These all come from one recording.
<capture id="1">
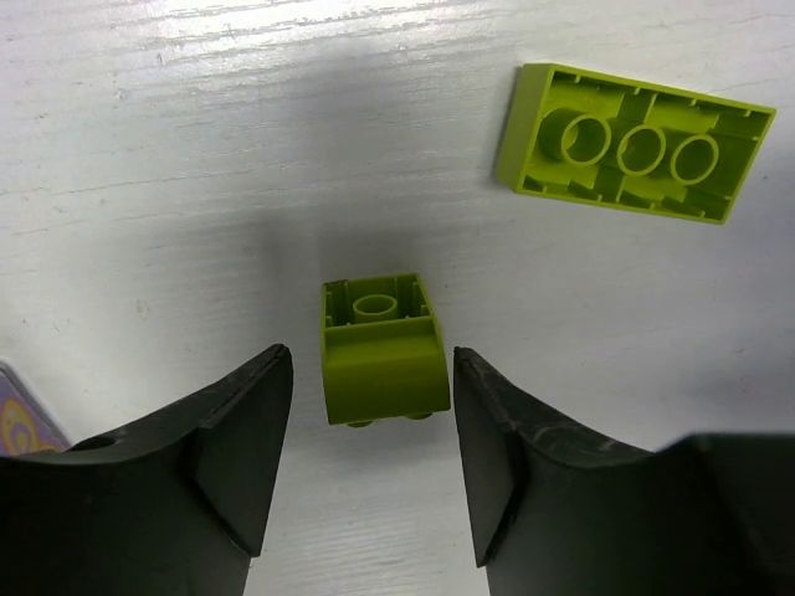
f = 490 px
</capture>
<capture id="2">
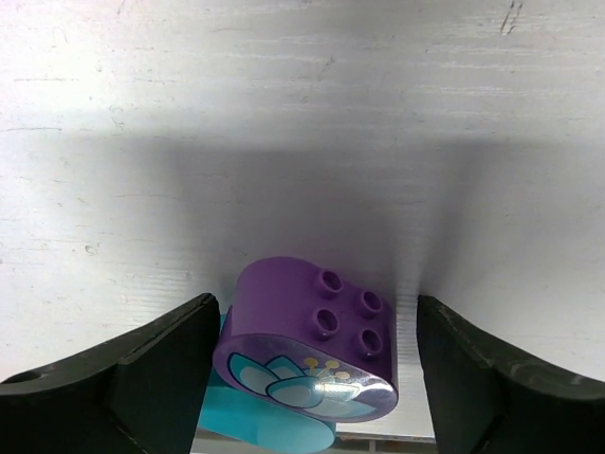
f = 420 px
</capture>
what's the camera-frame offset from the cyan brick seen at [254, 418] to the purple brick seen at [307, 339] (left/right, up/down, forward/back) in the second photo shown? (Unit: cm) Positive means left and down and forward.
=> [-2.1, -3.6, -3.4]
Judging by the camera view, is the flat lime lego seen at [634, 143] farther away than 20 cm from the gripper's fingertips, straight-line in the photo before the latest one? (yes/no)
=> no
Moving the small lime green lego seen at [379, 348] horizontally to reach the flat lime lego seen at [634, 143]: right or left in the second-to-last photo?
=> right
